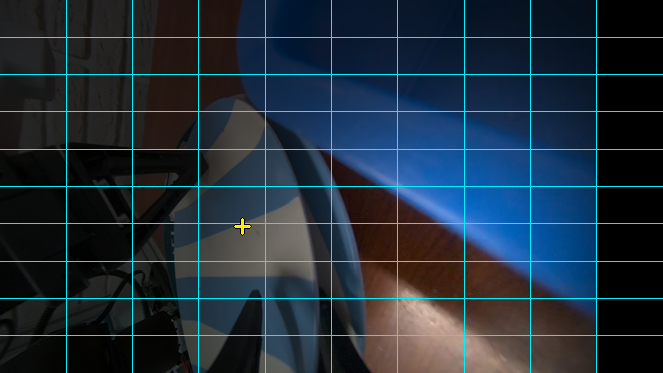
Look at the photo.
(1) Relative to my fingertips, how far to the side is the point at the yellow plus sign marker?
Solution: From here, 1.0 in to the left.
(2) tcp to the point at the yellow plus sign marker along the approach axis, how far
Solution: 1.6 in more.
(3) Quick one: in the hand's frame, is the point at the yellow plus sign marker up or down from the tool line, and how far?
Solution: The point at the yellow plus sign marker is 0.3 in up.
